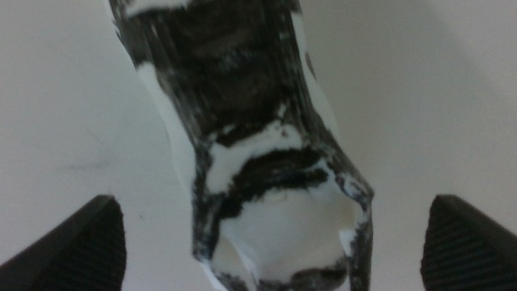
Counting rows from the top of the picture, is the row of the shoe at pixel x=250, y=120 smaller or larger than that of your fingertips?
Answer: smaller
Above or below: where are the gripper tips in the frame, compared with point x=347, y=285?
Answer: above
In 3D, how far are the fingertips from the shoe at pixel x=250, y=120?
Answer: 29 mm
